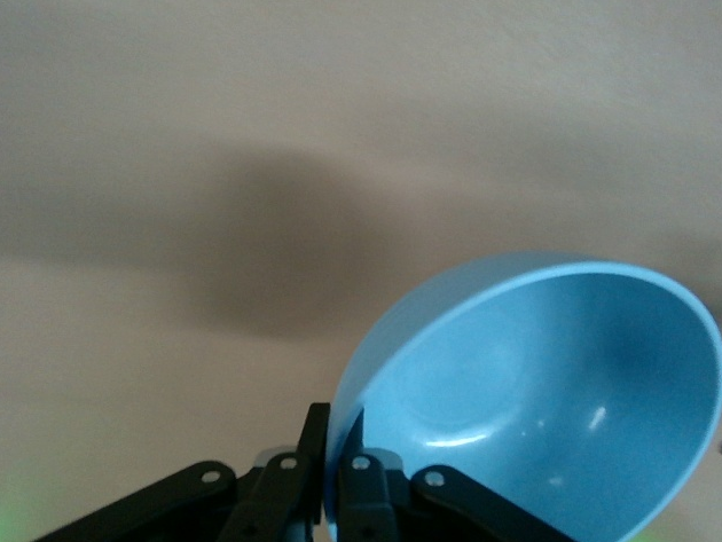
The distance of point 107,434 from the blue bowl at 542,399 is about 13.7 inches.
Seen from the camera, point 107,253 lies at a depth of 11.6 inches.
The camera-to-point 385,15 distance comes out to 9.7 inches.
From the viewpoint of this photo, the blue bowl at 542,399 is 7.7 inches away.
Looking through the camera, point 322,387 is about 14.3 inches away.
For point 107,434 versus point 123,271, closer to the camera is point 123,271.
